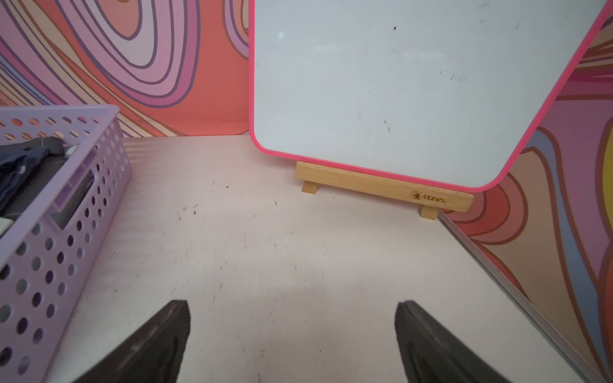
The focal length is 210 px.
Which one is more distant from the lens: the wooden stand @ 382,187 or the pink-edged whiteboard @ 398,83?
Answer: The wooden stand.
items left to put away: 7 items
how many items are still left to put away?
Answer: 7 items
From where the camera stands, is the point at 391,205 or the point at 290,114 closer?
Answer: The point at 290,114.
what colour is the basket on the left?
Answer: it's light purple.
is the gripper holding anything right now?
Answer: no, its jaws are open and there's nothing between them.
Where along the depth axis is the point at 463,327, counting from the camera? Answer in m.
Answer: Around 0.185 m.
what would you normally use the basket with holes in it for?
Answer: it's normally used for storing or carrying things.
